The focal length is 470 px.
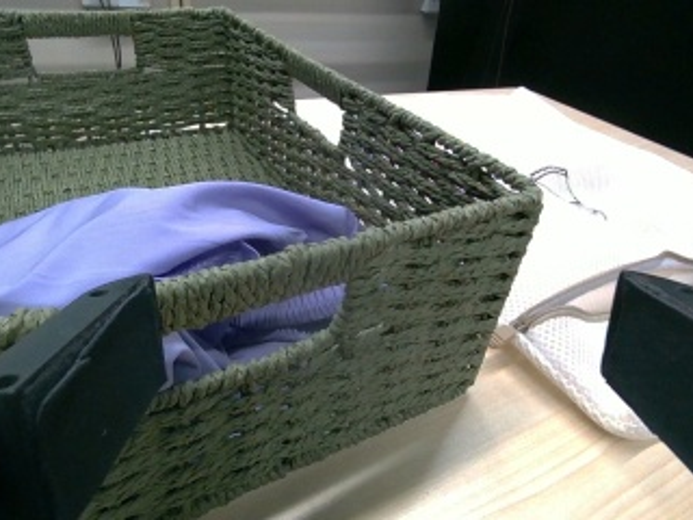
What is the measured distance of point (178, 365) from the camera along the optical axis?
0.491 ft

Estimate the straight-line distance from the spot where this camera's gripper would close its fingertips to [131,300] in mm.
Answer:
55

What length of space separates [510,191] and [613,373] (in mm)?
114

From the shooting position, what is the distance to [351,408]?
20.3cm

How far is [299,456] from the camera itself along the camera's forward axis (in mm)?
203

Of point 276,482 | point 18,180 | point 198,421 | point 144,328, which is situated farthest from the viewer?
point 18,180

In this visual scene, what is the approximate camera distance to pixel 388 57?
1.710 metres

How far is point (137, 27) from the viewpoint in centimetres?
39.8

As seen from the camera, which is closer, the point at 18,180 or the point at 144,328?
the point at 144,328

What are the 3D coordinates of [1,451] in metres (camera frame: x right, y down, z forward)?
(-0.043, 0.024, 0.057)

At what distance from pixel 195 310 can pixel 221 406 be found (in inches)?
2.05

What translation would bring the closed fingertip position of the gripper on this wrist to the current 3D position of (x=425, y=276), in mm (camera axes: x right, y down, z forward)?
(22, -1, 61)

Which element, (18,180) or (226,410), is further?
(18,180)

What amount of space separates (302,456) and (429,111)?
1.616 ft

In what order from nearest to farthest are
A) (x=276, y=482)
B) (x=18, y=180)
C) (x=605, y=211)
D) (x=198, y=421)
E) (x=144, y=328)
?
(x=144, y=328) < (x=198, y=421) < (x=276, y=482) < (x=18, y=180) < (x=605, y=211)

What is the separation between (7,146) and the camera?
1.276ft

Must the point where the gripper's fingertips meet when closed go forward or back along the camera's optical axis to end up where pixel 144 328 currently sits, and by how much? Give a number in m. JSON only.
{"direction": "back", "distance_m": 0.026}

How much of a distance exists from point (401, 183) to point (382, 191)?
0.066 ft

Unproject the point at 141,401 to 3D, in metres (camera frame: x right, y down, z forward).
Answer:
(-0.038, 0.027, 0.087)

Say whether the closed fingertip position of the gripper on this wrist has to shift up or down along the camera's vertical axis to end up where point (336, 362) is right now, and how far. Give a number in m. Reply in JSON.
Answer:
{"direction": "down", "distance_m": 0.032}

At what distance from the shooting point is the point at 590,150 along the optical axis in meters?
0.548

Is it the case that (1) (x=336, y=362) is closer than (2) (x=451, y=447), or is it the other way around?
(1) (x=336, y=362)

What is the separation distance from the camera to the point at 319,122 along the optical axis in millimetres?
525

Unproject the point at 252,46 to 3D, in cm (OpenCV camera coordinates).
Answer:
(-7.9, -17.8, 38.9)

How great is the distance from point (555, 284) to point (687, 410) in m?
0.241

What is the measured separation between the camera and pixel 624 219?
0.420 metres

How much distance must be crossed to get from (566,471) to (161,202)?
221mm
